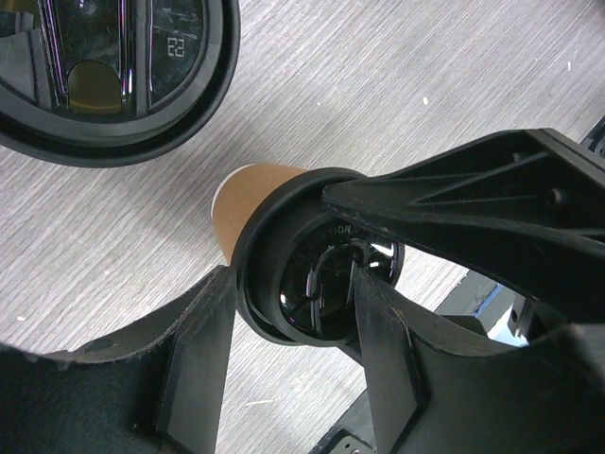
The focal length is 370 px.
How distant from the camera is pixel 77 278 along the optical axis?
0.212 m

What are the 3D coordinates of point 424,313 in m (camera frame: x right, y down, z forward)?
(0.031, 0.022, 0.095)

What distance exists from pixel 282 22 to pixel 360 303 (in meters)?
0.175

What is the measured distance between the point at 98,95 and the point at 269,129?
0.142 m

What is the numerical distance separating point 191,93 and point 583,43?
0.417 m

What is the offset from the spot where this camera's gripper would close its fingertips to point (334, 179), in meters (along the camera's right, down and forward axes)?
(0.016, -0.039, 0.004)

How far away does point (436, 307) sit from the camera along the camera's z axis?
38.7cm

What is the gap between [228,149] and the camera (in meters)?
0.229

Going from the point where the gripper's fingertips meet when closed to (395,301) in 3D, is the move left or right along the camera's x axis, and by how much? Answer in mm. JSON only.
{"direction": "right", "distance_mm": 29}

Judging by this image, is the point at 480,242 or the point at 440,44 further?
the point at 440,44

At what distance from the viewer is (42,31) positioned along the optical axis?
0.092 metres

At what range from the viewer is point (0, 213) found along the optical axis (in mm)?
185

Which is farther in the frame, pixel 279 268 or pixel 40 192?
pixel 40 192

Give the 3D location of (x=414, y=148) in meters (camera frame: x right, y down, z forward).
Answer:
(0.090, -0.065, 0.299)

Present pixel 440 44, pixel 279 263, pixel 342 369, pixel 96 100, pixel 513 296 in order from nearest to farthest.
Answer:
1. pixel 96 100
2. pixel 279 263
3. pixel 440 44
4. pixel 342 369
5. pixel 513 296

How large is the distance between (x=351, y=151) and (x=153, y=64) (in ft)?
0.607

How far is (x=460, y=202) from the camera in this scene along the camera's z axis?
0.399 ft

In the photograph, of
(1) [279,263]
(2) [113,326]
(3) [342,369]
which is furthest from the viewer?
(3) [342,369]

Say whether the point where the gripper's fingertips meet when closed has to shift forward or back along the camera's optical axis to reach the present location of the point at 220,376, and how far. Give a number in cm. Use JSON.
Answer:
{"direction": "back", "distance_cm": 3.0}

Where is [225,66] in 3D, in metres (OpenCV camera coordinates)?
(-0.026, -0.054, 0.123)

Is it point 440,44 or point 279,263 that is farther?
point 440,44

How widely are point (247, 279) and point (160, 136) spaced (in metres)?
0.064

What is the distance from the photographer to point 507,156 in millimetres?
135

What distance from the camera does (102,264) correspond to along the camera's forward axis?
0.217 meters

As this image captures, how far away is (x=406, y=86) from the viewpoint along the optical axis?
277 mm

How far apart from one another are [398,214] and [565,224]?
0.156 ft

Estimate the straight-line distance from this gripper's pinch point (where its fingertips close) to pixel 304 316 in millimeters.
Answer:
19
